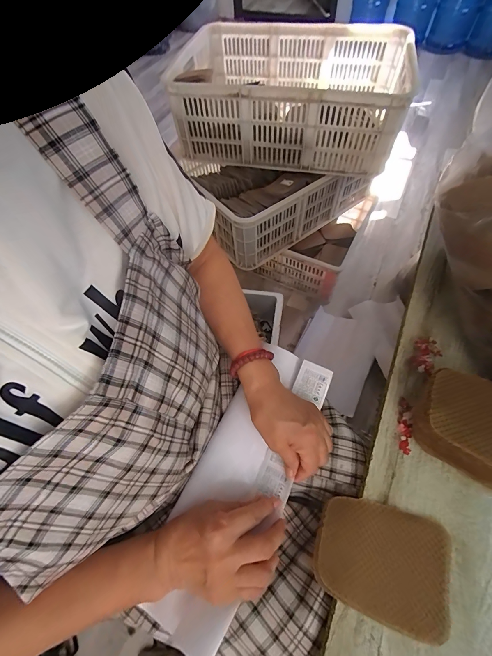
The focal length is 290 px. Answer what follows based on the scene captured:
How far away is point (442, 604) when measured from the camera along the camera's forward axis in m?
0.28

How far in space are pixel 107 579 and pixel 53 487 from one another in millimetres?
159

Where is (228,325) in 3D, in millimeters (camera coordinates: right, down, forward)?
(-22, -3, 364)

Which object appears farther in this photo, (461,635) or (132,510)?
(461,635)

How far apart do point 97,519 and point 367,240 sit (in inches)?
53.97

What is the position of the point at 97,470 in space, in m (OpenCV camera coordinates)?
(-0.103, 0.099, 0.203)

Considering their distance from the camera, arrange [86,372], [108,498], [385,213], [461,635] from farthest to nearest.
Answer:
[385,213], [461,635], [108,498], [86,372]

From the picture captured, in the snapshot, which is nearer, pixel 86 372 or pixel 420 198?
pixel 86 372

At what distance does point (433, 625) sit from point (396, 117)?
2.982ft

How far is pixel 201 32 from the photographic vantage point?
0.95m

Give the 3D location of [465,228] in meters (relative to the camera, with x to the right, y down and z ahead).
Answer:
(0.228, -0.104, 0.304)

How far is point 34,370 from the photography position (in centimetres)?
17.7

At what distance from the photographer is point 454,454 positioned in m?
0.32

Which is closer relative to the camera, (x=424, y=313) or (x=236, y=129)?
(x=424, y=313)

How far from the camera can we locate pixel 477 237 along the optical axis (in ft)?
0.96

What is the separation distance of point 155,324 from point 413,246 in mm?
1335

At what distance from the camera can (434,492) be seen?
327 millimetres

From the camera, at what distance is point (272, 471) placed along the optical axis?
364mm

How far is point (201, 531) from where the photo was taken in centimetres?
28.4

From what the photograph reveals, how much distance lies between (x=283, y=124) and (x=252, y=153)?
0.383 ft

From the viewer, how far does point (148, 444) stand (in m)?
0.23

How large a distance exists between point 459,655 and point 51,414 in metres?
0.41

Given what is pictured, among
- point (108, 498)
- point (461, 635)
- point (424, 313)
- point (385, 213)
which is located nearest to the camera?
point (108, 498)
